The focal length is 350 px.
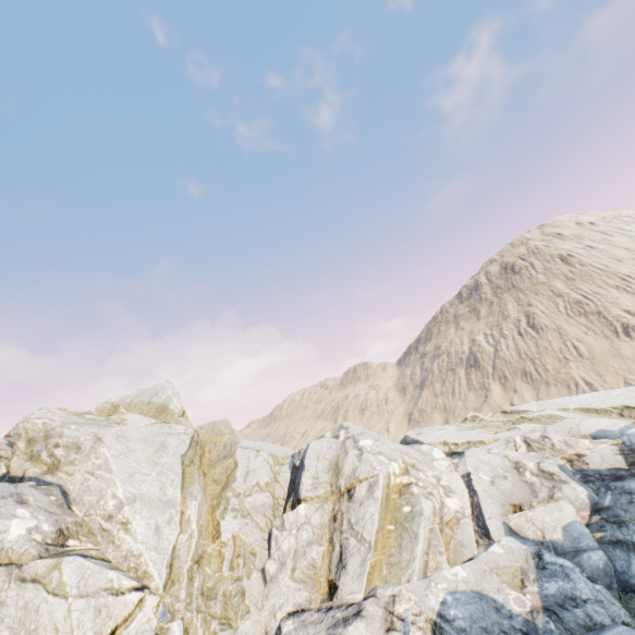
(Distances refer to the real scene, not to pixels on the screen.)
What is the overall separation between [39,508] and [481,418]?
28.7m

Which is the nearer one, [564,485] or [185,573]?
[185,573]

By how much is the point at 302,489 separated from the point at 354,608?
5.15 metres

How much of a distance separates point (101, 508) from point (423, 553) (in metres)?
10.6

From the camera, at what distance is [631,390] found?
27666 mm

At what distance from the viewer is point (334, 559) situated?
39.1ft

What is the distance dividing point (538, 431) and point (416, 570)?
18339 millimetres

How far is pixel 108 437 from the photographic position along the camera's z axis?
13.8 meters

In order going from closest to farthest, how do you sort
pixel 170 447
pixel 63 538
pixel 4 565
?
1. pixel 4 565
2. pixel 63 538
3. pixel 170 447

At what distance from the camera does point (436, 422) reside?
70.5m

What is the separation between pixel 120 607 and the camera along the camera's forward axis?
9.43 meters

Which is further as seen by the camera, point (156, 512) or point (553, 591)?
point (156, 512)

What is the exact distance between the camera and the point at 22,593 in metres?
8.83

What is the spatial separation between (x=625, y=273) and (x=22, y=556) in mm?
87414

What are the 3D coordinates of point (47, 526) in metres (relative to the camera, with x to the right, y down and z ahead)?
(-8.23, 6.35, 10.54)

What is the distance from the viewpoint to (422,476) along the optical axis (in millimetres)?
14572

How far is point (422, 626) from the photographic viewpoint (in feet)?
30.8

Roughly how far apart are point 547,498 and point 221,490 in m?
13.6

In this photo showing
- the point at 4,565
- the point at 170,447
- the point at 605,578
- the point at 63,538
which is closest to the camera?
the point at 4,565

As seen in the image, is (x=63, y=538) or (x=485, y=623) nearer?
(x=485, y=623)

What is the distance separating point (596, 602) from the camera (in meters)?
9.12

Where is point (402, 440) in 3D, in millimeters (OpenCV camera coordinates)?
(7002, 10214, 29464)

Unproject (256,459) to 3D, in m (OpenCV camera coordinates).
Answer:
(-3.04, 6.97, 17.29)
